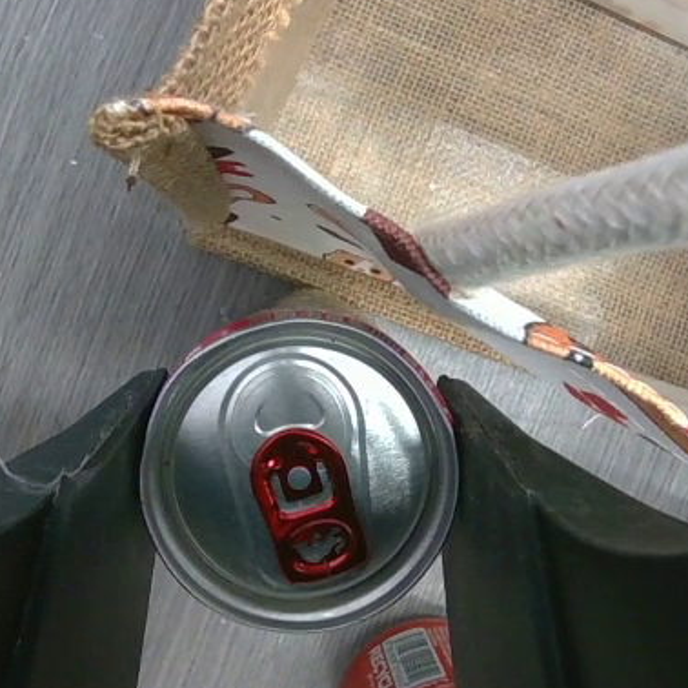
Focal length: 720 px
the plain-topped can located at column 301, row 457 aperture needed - 2.0 inches
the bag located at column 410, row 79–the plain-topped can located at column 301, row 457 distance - 6.7 inches
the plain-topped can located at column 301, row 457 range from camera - 4.5 inches
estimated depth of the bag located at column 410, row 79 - 9.6 inches
